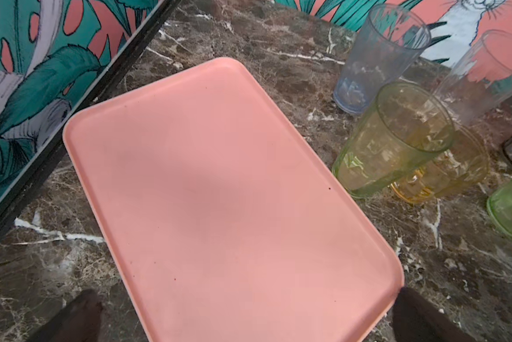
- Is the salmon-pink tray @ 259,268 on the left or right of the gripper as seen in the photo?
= right
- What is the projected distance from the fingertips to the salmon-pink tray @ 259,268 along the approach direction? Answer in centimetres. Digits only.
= 17.3
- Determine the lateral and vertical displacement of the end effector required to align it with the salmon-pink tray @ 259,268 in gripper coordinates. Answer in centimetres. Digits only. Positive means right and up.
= (2.1, -18.7)
